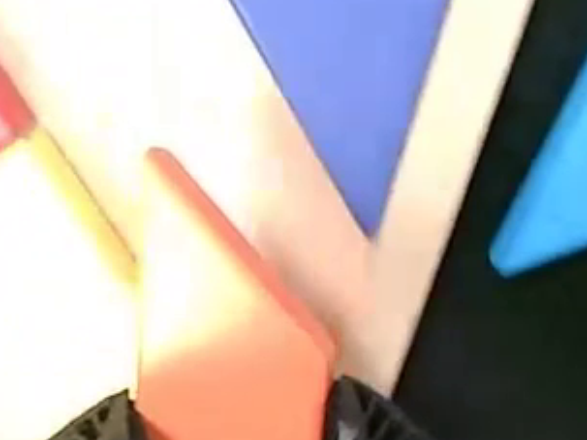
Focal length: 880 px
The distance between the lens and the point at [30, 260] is 5.4 in.
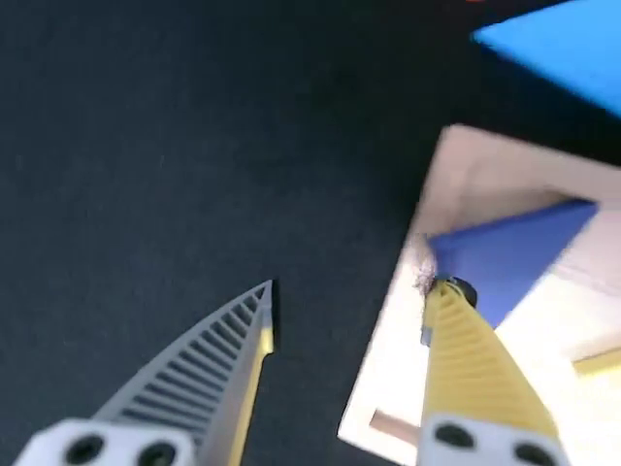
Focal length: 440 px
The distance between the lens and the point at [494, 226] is 4.8 in.
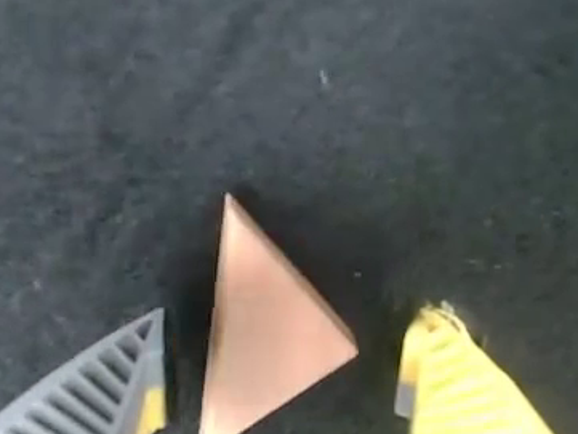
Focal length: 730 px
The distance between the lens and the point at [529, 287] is 5.1 in.
